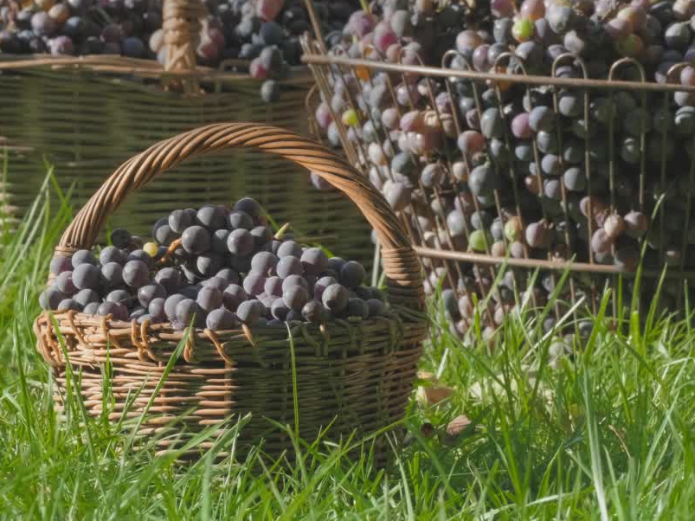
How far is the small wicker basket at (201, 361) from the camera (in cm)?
355.4
